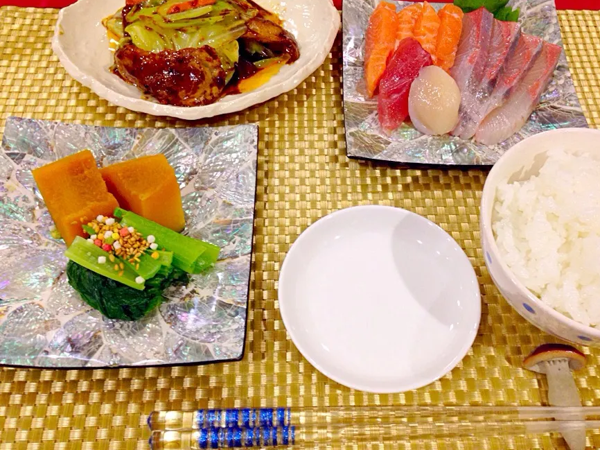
Q: what's the real distance the white ceramic plate at 380,299 to the chopstick at 355,415
Answer in inches. No need to be exact. Just the number.
A: 2
Q: Which one is less deep in the scene, the white fish sashimi slice at 488,75 or the chopstick at 355,415?
A: chopstick
Q: what is distance of the stir-fried meat and cabbage to the camera
Answer in inches. No need to be exact. Just the number.
A: 15
Q: Would a ruler show the white ceramic plate at 380,299 as wider than 2.3 inches? Answer yes or no.
A: Yes.
Q: I'd like the distance from the camera to the sashimi plate at 446,146. Answer in inches. No need to be exact. Just the number.
A: 14
Q: Where along the depth axis is the white ceramic plate at 380,299, counting from the camera (inches)? No need to be exact. Just the number.
A: 12
